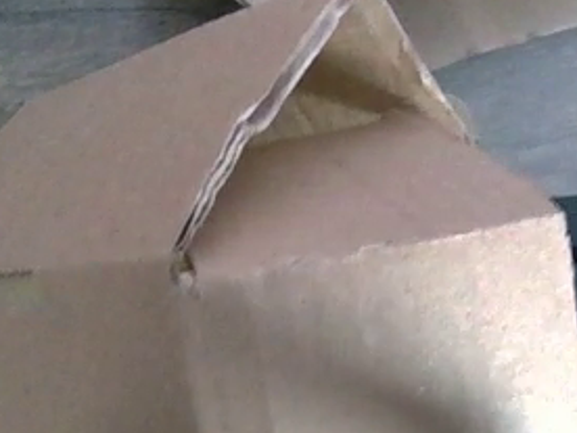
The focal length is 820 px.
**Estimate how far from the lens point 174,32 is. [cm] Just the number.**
20.7

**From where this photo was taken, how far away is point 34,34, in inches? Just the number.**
7.1

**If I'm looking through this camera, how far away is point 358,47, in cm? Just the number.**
12.4

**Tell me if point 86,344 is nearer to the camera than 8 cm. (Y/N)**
N.

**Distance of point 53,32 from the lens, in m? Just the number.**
0.184

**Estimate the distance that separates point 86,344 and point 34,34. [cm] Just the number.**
10.0

